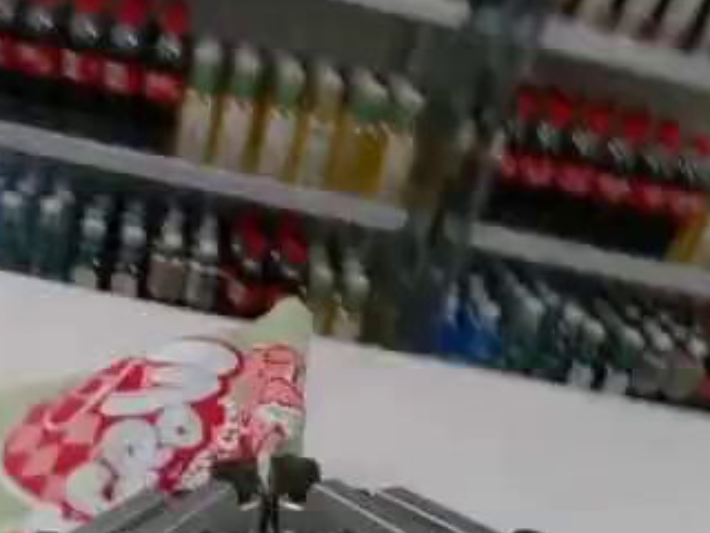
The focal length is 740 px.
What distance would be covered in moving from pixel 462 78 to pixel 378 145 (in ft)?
0.579

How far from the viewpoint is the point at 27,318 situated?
0.518 meters

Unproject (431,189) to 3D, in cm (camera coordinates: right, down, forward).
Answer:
(12.4, -13.1, 131.4)

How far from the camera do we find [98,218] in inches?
51.67

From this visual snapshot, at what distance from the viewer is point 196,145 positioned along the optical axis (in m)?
1.269

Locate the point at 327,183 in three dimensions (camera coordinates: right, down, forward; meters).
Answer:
(-0.056, -0.150, 1.349)

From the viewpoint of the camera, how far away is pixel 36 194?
1288 mm

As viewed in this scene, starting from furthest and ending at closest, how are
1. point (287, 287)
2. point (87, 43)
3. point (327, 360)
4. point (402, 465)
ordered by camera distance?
1. point (287, 287)
2. point (87, 43)
3. point (327, 360)
4. point (402, 465)

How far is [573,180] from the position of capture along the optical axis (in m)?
1.431

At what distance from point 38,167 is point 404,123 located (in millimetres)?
723

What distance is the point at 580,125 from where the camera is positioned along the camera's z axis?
143.0 cm

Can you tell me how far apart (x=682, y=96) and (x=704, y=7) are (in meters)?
0.374

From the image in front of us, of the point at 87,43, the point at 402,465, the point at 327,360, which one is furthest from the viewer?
the point at 87,43

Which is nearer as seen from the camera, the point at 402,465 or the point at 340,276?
the point at 402,465

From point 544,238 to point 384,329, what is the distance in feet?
1.091

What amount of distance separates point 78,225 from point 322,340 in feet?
2.764

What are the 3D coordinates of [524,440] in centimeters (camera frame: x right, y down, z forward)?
(12.6, 13.4, 58.8)

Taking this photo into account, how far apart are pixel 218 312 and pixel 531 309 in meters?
0.603

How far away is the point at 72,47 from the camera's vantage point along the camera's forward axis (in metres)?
1.172

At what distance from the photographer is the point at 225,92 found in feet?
4.157

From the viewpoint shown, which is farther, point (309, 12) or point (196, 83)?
point (309, 12)

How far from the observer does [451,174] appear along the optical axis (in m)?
1.272
